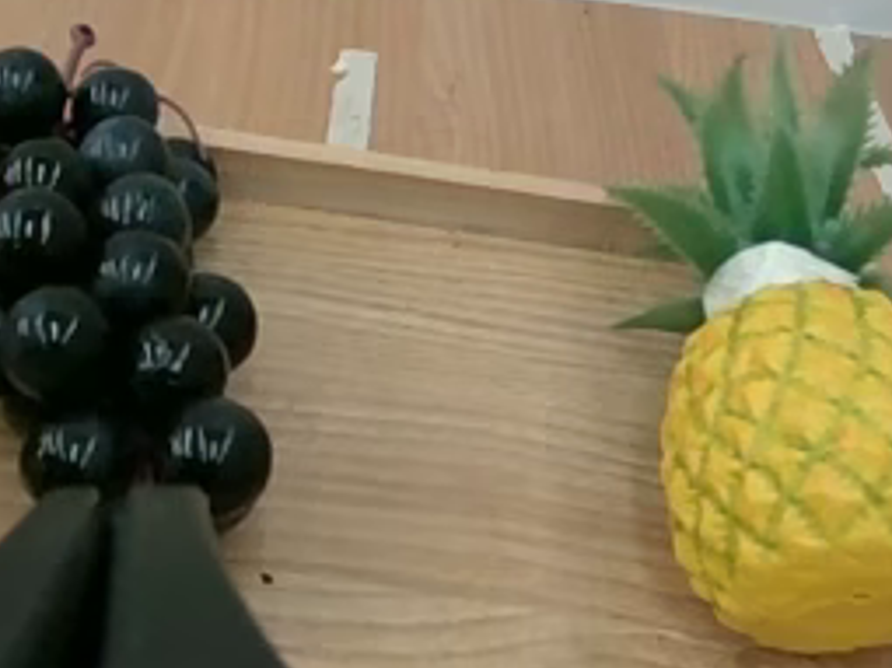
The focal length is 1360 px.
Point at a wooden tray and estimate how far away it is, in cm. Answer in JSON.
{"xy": [456, 564], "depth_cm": 26.2}
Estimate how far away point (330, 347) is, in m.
0.31
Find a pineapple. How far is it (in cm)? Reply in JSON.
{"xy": [837, 466], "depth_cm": 22.1}
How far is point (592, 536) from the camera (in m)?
0.27
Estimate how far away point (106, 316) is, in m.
0.24
